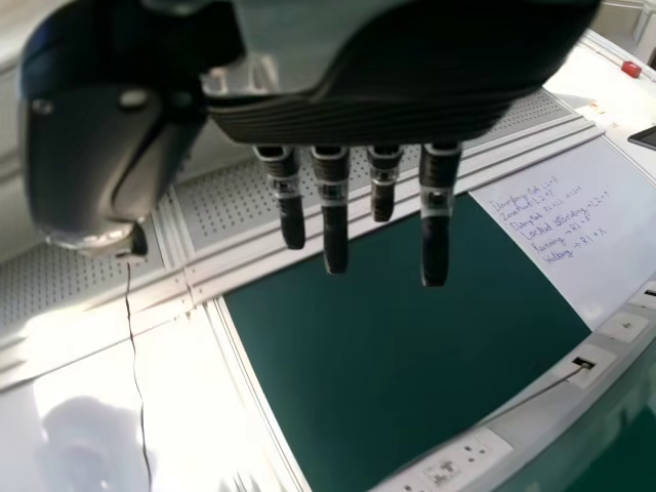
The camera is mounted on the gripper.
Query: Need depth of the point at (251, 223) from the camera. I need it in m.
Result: About 0.910 m.
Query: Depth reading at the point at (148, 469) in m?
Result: About 0.576 m.
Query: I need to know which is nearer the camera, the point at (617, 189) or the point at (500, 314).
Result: The point at (500, 314).
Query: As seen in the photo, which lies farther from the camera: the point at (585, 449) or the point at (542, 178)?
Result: The point at (542, 178).
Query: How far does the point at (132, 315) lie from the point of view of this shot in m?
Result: About 0.754 m.
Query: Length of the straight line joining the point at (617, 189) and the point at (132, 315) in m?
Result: About 1.344 m.
